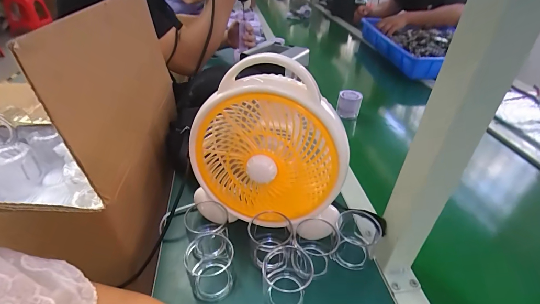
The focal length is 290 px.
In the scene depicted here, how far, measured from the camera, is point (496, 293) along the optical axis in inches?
27.62

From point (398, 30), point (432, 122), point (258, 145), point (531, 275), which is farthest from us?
point (398, 30)

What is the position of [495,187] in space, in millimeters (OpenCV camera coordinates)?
(525, 83, 680)

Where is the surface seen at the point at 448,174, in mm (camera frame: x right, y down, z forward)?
(183, 23, 301)

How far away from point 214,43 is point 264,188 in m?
1.013

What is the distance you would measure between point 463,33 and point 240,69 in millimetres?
215

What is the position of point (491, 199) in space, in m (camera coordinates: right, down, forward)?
(0.525, 0.114, 0.694)

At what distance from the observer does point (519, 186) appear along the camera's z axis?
0.641 metres

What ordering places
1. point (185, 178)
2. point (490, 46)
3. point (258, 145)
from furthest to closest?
point (185, 178), point (258, 145), point (490, 46)

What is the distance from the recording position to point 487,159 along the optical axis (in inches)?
26.76

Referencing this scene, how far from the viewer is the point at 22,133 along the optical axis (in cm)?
50.1

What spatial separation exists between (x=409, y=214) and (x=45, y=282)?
368 millimetres

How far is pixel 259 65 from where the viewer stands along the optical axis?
0.340 m

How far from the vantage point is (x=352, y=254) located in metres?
0.409

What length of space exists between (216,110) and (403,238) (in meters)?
0.285

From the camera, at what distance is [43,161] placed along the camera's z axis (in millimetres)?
503

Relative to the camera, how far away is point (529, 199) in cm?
63.0

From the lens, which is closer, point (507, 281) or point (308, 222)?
point (308, 222)

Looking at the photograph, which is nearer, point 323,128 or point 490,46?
point 490,46

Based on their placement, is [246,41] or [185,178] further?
[246,41]

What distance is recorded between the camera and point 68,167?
432 mm

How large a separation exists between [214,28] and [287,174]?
0.985 meters

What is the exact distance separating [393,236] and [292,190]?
0.144m
